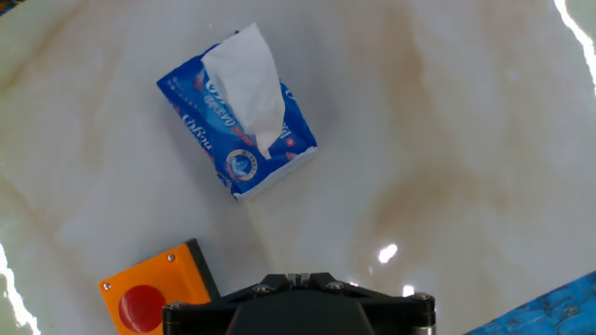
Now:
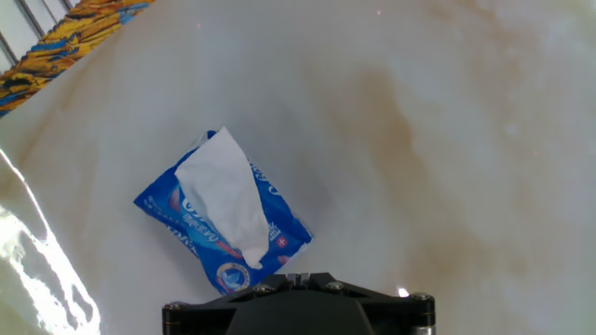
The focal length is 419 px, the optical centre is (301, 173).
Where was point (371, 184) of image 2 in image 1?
[378, 107]
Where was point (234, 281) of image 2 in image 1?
[241, 168]
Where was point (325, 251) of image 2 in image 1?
[326, 164]
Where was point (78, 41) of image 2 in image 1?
out of view
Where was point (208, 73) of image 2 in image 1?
out of view
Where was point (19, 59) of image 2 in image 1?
out of view
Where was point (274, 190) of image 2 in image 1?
[290, 94]
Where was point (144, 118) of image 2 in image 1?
[175, 15]
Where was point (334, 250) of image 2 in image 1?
[335, 164]
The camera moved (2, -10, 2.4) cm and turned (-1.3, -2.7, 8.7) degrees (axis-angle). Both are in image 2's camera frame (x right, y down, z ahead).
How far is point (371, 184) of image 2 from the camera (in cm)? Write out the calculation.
Same point in image 1: (378, 107)
Lens distortion: small
Corrected for the turn = (378, 107) rotated by (1.3, 2.7, -8.7) degrees = (387, 84)
Shift in y = 84 − 184 = -100 px
Pixels from centre = 84 − 173 = -89 px
Depth = (focal length × move down − pixels from centre × move ahead) / shift = (419 × (-10) − (-89) × 2.4) / (-100) = (-4190 − (-213.6)) / (-100) = -3976.4 / (-100) = 39.8 cm
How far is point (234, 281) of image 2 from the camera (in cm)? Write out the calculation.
Same point in image 1: (241, 168)
Lens distortion: small
Corrected for the turn = (241, 168) rotated by (1.3, 2.7, -8.7) degrees = (260, 166)
Shift in y = 166 − 281 = -115 px
Pixels from centre = 166 − 173 = -7 px
Depth = (focal length × move down − pixels from centre × move ahead) / shift = (419 × (-10) − (-7) × 2.4) / (-115) = (-4190 − (-16.8)) / (-115) = -4173.2 / (-115) = 36.3 cm
